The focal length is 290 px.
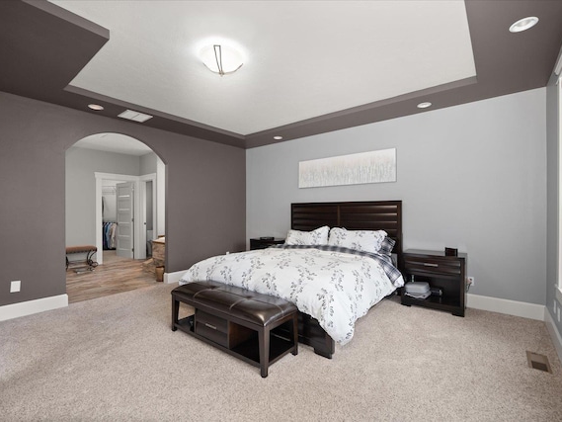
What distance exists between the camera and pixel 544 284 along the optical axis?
10.1 ft

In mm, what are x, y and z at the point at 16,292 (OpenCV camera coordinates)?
(-3040, 933, 3466)

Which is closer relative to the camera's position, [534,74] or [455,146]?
[534,74]

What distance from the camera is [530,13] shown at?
1.91 meters

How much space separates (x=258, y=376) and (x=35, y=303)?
312 cm

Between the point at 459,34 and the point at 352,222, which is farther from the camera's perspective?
the point at 352,222

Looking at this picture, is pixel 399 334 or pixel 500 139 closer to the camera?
pixel 399 334

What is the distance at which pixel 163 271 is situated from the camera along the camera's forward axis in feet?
16.5

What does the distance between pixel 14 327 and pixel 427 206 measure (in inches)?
195

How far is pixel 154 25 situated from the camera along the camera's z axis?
2.25m

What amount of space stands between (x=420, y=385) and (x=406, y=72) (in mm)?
2818

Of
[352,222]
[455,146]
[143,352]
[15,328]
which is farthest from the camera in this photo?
[352,222]

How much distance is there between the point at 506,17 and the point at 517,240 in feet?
7.78

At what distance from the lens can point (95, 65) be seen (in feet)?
9.43

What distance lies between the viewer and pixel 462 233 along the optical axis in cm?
360

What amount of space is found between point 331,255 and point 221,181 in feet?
9.90

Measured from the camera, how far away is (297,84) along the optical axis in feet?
10.8

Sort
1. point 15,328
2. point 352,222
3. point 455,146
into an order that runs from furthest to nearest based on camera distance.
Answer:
point 352,222 → point 455,146 → point 15,328

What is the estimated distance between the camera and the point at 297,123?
461 cm

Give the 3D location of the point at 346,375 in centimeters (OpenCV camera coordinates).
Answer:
(48, 120, 213)

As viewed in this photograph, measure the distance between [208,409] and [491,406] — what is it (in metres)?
1.73

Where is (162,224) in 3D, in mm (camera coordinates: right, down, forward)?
(-2898, 342, 7285)

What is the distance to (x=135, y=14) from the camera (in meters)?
2.14
